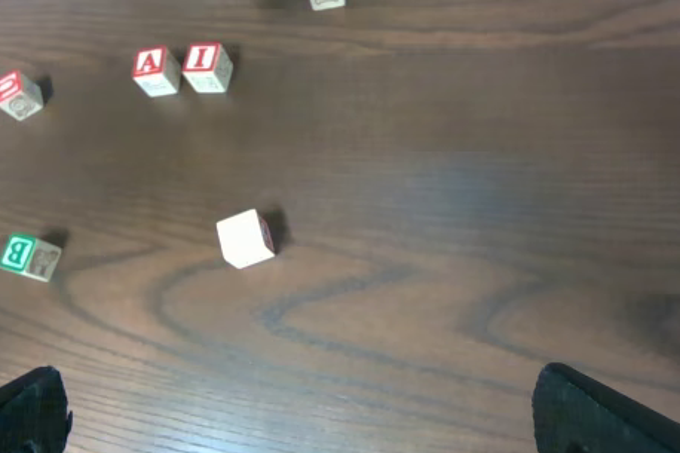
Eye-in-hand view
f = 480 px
I need to move sideways to line up with the red-faced cube at pixel <156, 72>, and the move is 12.0 cm to the left.
In this image, the block at pixel <31, 256> sits on the gripper's left.
Along the camera's viewing axis, the block at pixel <31, 256> is 38.6 cm out.
In the end effector's frame, the red-faced cube at pixel <156, 72>'s up/down displacement from the approach line is 2.0 cm up.
The approach depth from the fingertips to the red-faced cube at pixel <156, 72> is about 35.9 cm.
